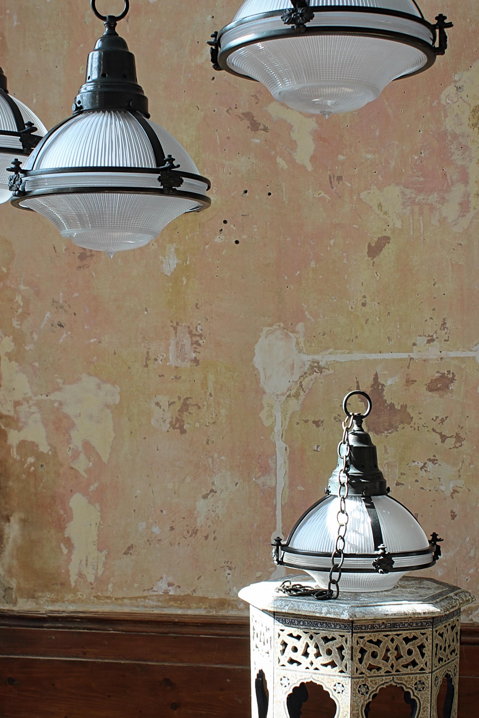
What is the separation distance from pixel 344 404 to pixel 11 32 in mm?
2003

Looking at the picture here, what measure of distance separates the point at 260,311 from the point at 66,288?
734mm

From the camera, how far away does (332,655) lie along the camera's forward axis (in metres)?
2.67

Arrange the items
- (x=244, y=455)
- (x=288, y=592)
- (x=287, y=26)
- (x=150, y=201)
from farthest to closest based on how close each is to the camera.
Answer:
1. (x=244, y=455)
2. (x=288, y=592)
3. (x=150, y=201)
4. (x=287, y=26)

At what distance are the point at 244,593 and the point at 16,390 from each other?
55.8 inches

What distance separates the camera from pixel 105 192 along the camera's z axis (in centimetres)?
202

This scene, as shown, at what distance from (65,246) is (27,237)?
0.50 feet

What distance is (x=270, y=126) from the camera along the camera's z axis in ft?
12.3

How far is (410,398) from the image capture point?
12.0 ft

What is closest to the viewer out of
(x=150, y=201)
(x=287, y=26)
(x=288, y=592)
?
(x=287, y=26)

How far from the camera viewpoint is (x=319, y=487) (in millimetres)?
3697

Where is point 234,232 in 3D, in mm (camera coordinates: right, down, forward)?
(-17, -456, 3764)

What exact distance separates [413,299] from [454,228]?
0.28m

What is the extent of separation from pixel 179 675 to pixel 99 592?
421 millimetres

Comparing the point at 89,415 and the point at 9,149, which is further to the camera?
the point at 89,415

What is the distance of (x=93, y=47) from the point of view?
3.76 m

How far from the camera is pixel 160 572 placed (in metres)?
3.80

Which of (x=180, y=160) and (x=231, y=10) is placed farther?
(x=231, y=10)

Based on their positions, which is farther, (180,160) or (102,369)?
(102,369)

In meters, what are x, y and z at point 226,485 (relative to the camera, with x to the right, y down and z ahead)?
(-0.05, 0.46, 3.76)

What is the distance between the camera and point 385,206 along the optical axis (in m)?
3.68

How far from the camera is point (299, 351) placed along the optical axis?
3.71m

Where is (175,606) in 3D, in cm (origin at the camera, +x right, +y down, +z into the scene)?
(-23, 91, 378)
